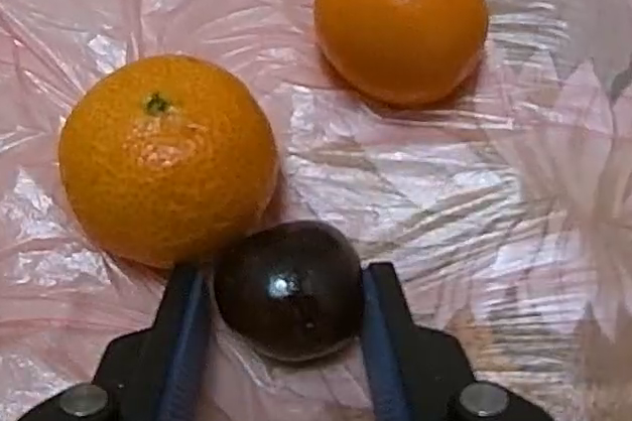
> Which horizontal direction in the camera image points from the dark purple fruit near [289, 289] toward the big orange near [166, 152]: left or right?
left
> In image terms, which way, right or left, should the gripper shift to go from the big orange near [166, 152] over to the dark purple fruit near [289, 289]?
right
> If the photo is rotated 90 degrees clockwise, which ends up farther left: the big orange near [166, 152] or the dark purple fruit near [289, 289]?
the dark purple fruit
